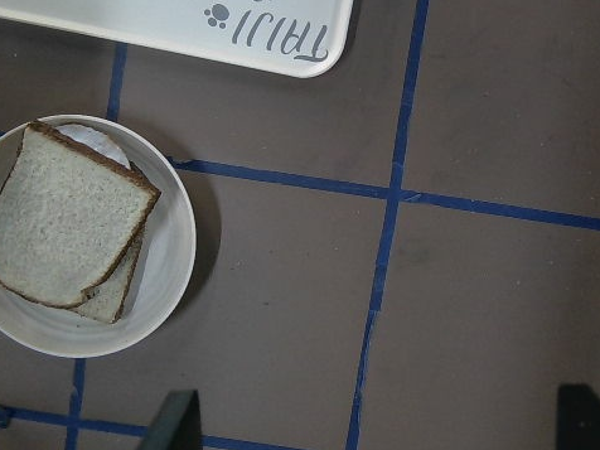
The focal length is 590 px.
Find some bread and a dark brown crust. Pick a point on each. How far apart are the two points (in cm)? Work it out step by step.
Bread: at (69, 211), depth ≈ 45.7 cm
Dark brown crust: at (134, 175), depth ≈ 45.6 cm
Gap in the image plane ≈ 5.7 cm
Depth gap = 45.7 − 45.6 = 0.1 cm
Straight-line distance = √(gap in the image plane² + depth gap²) = √(5.7² + 0.1²) = 5.7 cm
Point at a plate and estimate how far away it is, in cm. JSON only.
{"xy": [58, 333], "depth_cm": 49.3}
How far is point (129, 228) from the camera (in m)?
0.460
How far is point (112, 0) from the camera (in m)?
0.484
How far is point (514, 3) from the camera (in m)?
0.486
